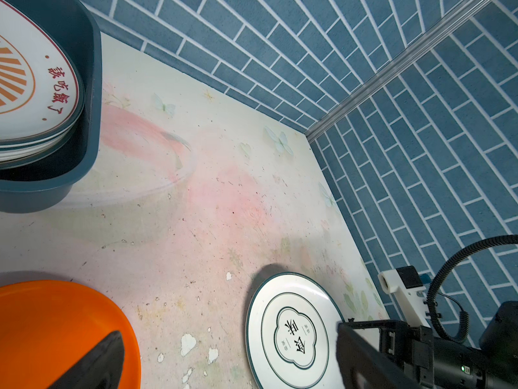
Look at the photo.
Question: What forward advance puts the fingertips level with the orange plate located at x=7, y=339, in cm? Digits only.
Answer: 4.2

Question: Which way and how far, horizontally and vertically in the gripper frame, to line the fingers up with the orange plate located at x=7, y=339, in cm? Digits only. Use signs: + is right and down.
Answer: (-15.8, 5.8)

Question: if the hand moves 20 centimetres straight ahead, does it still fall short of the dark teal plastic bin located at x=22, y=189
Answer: No

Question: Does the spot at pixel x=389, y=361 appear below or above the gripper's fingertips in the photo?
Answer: Below

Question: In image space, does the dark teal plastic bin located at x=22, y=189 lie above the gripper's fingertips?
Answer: Yes

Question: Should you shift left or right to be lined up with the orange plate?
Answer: left

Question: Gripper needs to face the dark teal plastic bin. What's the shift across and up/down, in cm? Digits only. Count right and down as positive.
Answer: (-13.6, -3.6)

